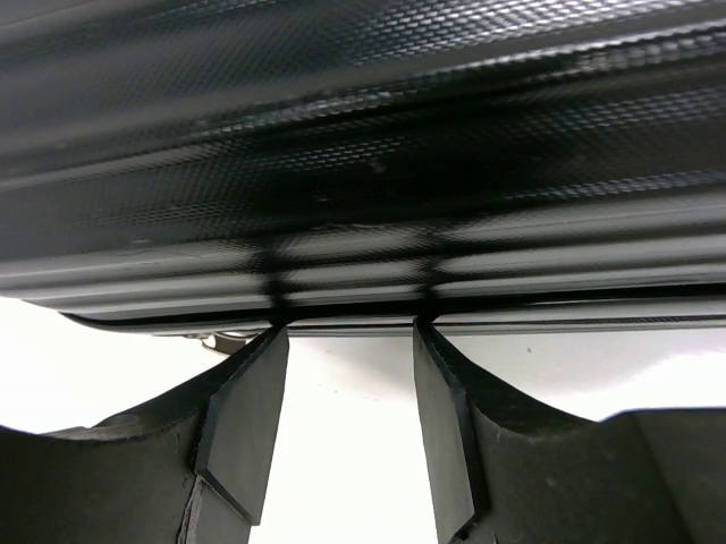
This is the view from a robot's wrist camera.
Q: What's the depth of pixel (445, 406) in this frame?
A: 9.1 cm
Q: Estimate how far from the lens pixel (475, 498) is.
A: 6.8 cm
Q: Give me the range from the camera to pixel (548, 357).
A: 24.9 cm
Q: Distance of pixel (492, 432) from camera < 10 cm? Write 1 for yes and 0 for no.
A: 1
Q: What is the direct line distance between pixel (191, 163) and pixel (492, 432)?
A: 6.9 cm
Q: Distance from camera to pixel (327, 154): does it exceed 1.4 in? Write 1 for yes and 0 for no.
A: 1
